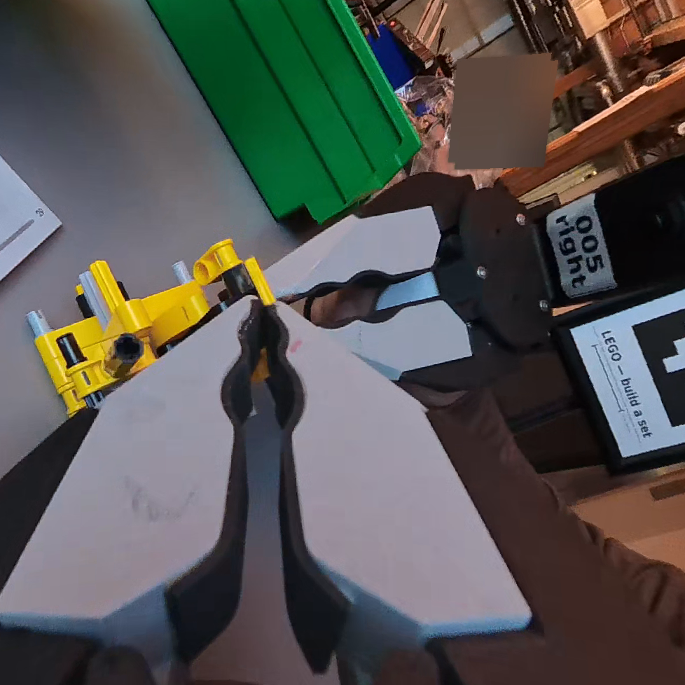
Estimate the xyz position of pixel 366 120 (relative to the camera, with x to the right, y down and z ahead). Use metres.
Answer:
(0.011, -0.138, 0.362)

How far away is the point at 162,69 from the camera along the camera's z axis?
1.123 feet

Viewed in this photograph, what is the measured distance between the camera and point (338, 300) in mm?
268

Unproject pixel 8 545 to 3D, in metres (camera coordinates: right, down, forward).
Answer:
(-0.043, 0.026, 0.066)

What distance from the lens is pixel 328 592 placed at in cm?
6.8

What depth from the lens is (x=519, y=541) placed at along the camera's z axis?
0.077 m

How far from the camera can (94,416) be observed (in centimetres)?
8.8

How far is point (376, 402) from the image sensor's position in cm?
9.9

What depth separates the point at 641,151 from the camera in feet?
17.782

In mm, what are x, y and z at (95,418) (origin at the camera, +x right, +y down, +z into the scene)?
(-41, 13, 88)

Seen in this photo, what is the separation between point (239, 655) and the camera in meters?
0.173

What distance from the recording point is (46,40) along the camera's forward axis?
0.772 feet
